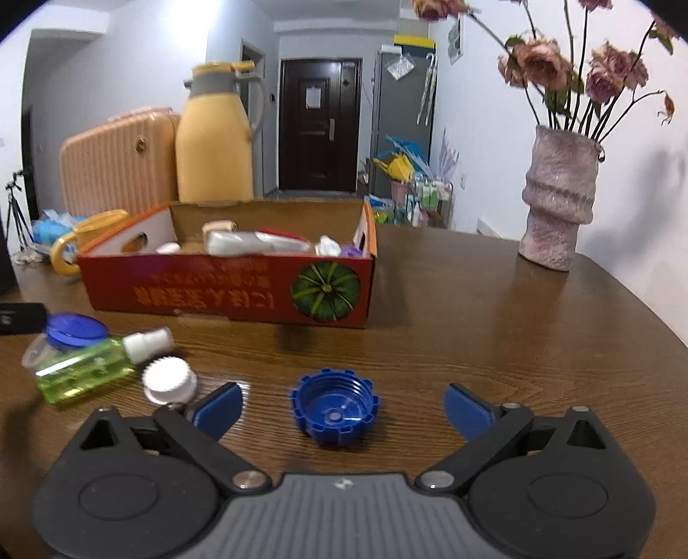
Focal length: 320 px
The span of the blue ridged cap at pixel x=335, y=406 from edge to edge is 5.2 cm.
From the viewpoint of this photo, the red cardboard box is 26.5 cm away.
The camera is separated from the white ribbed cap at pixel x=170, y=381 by 19.5 cm.
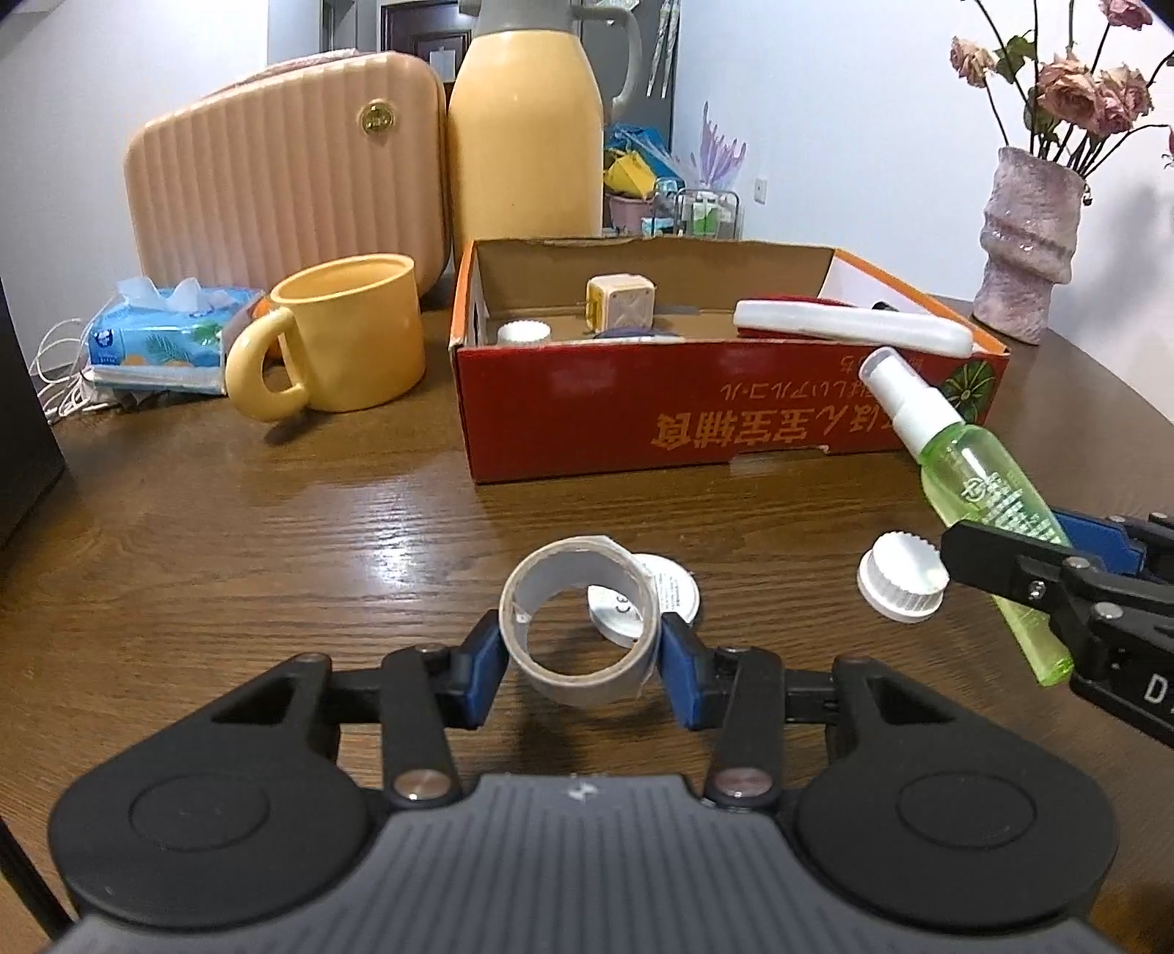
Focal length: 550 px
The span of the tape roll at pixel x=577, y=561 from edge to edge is 4.1 cm.
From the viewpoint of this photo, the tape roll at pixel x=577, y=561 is 15.2 cm away.
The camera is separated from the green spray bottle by 13.5 cm.
